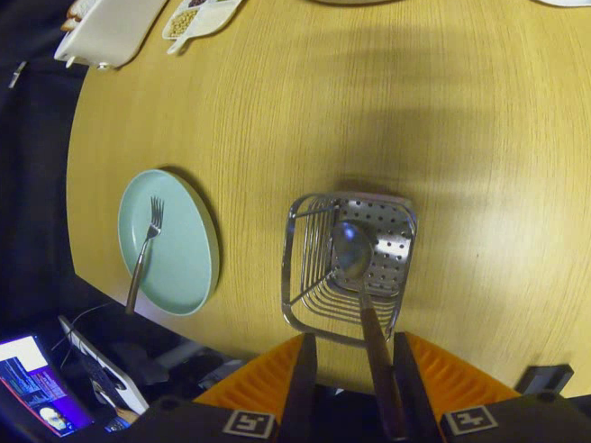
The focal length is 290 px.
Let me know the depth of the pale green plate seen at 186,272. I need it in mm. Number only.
369
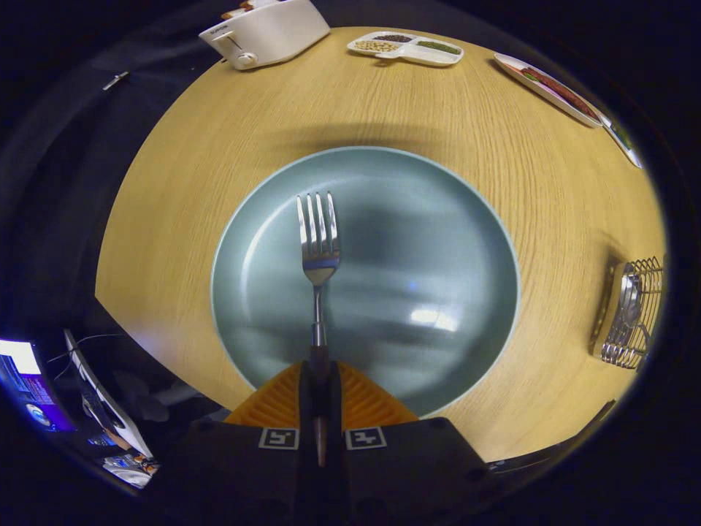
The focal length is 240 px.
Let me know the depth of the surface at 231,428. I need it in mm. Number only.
54
